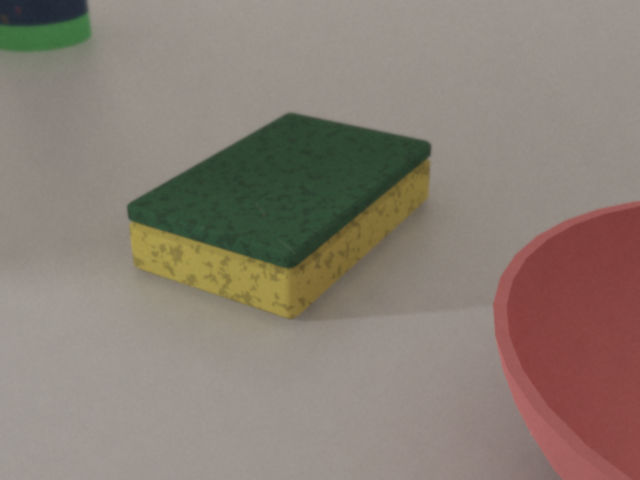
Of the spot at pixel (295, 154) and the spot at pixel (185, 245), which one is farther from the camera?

spot at pixel (295, 154)

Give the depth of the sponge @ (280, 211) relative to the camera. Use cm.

28

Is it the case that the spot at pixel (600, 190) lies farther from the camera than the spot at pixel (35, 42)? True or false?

false

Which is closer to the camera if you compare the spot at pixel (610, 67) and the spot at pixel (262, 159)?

spot at pixel (262, 159)

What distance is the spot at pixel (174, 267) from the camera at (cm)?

29

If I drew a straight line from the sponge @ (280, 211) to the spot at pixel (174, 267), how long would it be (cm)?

4

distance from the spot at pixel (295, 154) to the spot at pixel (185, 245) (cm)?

6

